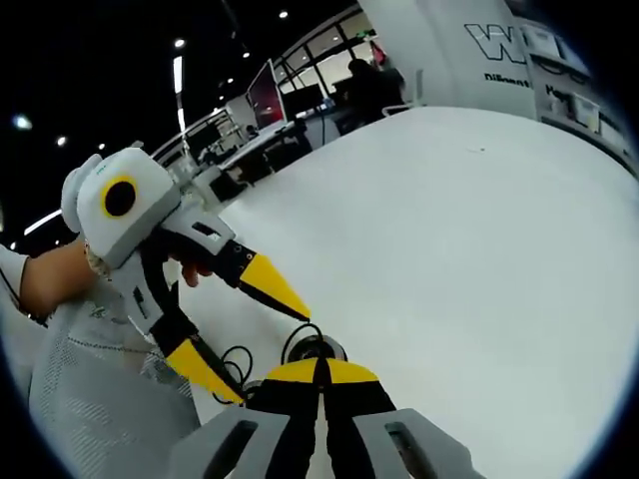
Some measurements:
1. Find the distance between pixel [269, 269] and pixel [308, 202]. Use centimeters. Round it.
Approx. 24 centimeters.
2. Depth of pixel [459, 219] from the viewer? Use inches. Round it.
Approx. 8 inches.
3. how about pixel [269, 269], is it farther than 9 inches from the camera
No.
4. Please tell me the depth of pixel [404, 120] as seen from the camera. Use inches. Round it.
Approx. 23 inches.
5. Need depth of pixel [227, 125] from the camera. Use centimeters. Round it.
Approx. 383 centimeters.
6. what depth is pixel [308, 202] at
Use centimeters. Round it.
Approx. 35 centimeters.
